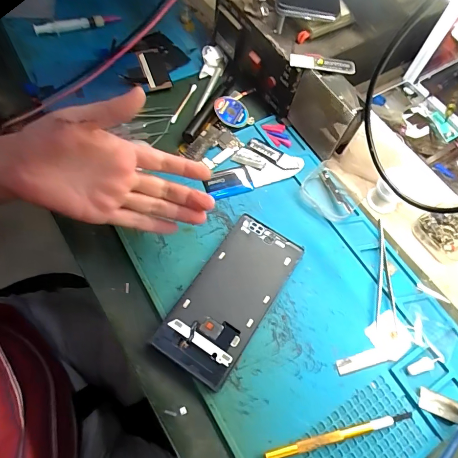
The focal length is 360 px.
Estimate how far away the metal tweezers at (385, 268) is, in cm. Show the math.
Edges: (378, 219), (378, 325)
Physical span parallel to the image plane ≈ 11.2 cm
Apparent span = 325 - 219 = 106 px
Distance = focal length · physical span / apparent span = 360 · 11.2 / 106 = 38.0 cm
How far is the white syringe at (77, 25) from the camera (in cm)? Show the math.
Edges: (33, 30), (121, 19)
Physical span parallel to the image plane ≈ 12.1 cm
Apparent span = √((121 - 33)² + (30 - 19)²) = 89 px
Distance = focal length · physical span / apparent span = 360 · 12.1 / 89 = 48.9 cm
